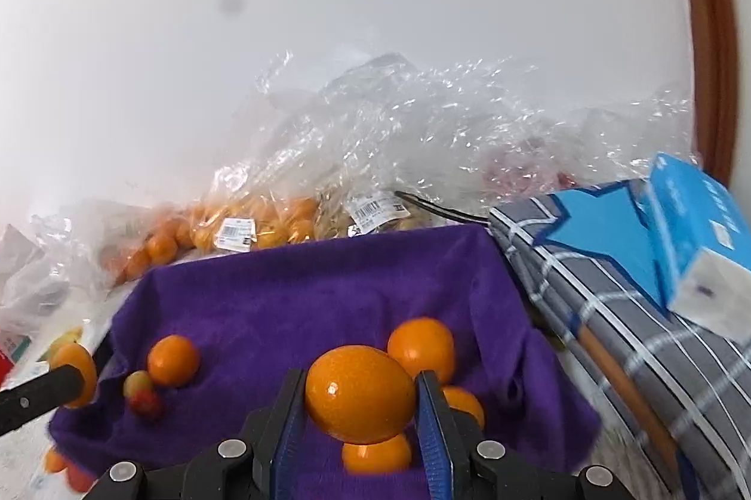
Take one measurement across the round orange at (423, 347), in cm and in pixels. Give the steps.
Actual size: about 3.8 cm
Edge pixels: (388, 341), (454, 354)
Size in the image = sqrt((454 - 388)^2 + (354 - 341)^2) = 67 px
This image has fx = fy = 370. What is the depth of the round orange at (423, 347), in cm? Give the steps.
Distance from the camera = focal length * actual size / size in the image = 370 * 3.8 / 67 = 21.0 cm
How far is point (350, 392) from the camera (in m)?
0.102
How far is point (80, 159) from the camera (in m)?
0.465
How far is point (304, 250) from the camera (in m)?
0.315
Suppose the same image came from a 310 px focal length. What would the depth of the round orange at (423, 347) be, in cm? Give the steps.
Distance from the camera = focal length * actual size / size in the image = 310 * 3.8 / 67 = 17.6 cm
